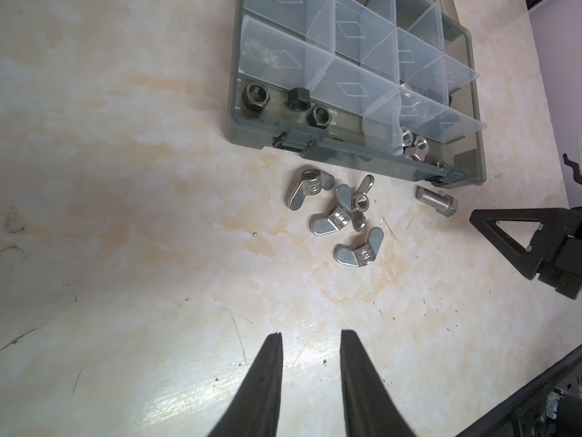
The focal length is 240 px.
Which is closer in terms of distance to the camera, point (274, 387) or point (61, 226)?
point (274, 387)

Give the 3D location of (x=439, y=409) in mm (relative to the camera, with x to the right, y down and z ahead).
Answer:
(167, 200, 267)

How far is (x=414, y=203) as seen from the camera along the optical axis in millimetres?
289

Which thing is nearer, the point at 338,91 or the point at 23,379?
the point at 23,379

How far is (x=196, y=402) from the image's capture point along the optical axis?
17.9 centimetres

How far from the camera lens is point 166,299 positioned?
7.05 inches

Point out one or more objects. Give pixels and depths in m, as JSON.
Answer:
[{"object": "marbled beige table", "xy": [108, 227], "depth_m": 0.171}]

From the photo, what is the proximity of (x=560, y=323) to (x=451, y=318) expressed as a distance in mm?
300

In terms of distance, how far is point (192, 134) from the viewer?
19.8 cm

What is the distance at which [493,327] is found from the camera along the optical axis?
323 millimetres

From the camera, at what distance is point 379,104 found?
239 millimetres

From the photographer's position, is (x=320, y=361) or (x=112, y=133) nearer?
(x=112, y=133)

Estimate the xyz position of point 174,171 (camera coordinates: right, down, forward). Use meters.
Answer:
(-0.087, -0.034, 0.190)

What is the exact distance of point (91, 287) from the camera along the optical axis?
164 millimetres

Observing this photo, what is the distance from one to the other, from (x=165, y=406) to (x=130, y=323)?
0.058m

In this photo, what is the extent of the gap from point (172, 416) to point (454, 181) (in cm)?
33.1

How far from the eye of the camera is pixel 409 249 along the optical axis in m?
0.277

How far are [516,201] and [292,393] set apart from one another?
458mm
